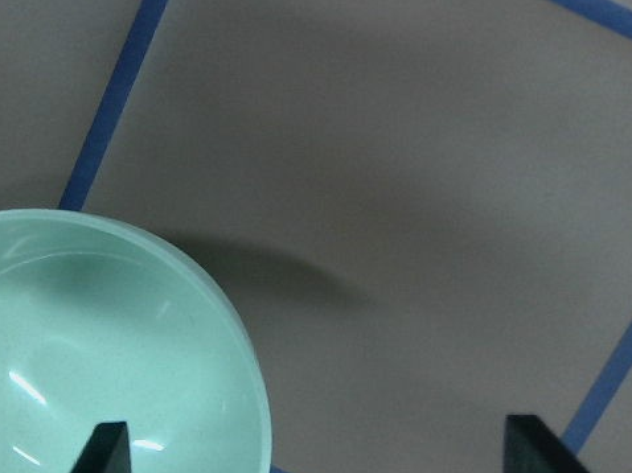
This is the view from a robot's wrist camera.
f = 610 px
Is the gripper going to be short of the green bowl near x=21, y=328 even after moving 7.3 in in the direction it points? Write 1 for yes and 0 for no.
0

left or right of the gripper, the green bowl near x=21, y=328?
Left.

